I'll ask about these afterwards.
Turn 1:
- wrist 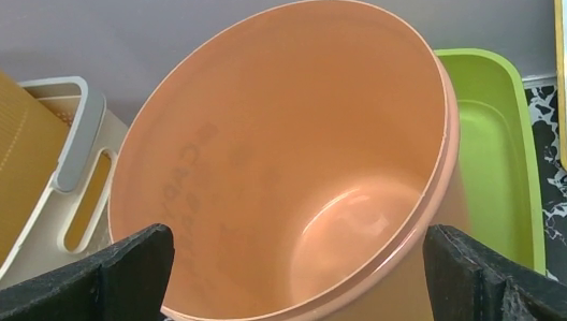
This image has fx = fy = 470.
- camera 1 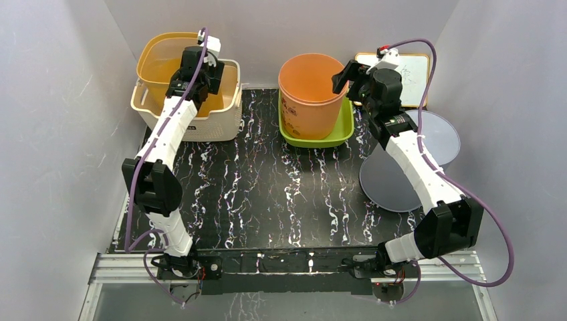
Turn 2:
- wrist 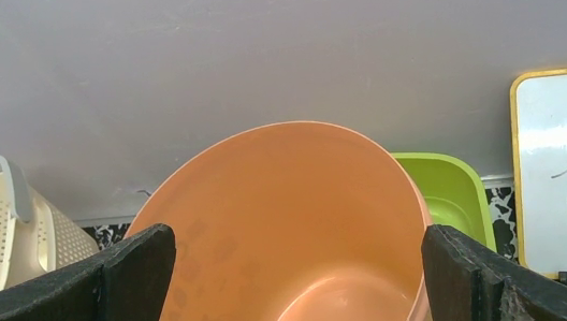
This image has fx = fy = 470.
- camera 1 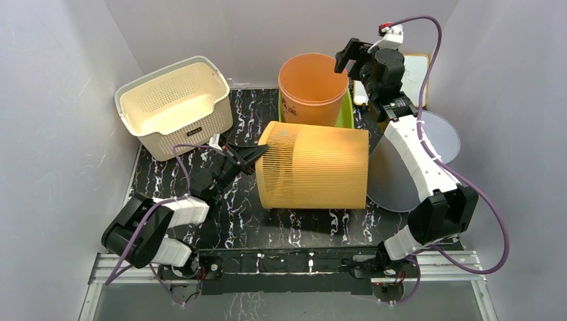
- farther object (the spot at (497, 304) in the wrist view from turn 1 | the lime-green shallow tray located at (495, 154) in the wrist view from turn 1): lime-green shallow tray located at (495, 154) in the wrist view from turn 1
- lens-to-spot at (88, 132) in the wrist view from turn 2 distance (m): 0.645
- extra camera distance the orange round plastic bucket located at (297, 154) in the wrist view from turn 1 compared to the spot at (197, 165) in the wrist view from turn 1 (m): 0.068
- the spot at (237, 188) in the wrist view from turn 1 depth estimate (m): 0.445
